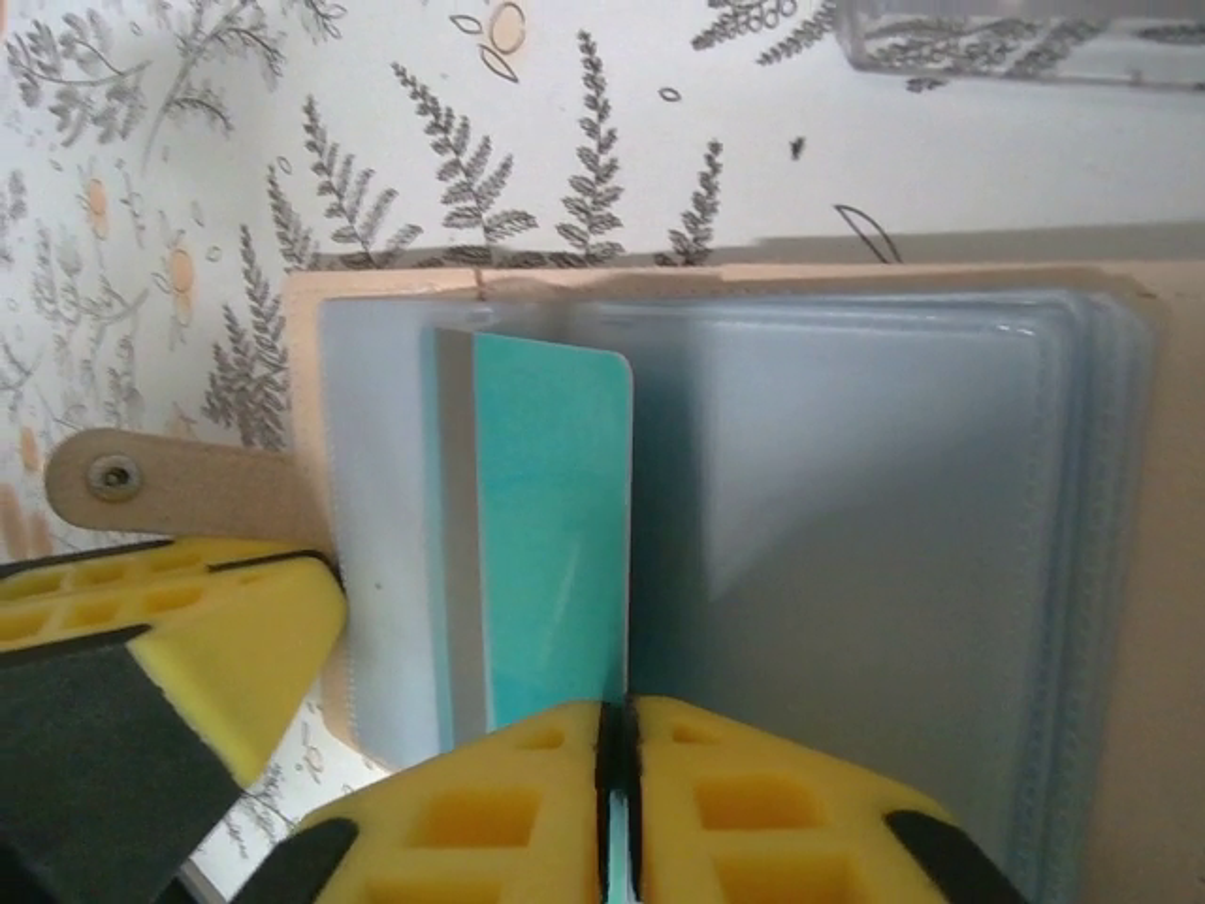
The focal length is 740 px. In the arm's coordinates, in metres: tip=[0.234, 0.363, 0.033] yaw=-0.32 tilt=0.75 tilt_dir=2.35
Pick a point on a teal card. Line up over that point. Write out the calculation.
Teal card: at (548, 547)
Where the gripper would land: (680, 692)
Gap right in the picture ≈ -0.015 m
Gap up in the picture ≈ 0.022 m
Picture right, in the arm's axes = (cos(yaw), sin(yaw)) = (cos(-0.32), sin(-0.32)) = (0.949, -0.315)
Picture up, in the arm's axes = (-sin(yaw), cos(yaw)) = (0.315, 0.949)
Move = gap right · picture right + gap up · picture up = -0.015 · (0.949, -0.315) + 0.022 · (0.315, 0.949) = (-0.007, 0.026) m
Goal = tip + move = (0.234, 0.363) + (-0.007, 0.026) = (0.227, 0.389) m
Length of the move = √((-0.007)² + 0.026²) = 0.027 m
Lined up already (within 0.02 m)? 0.027 ≥ 0.02, so no
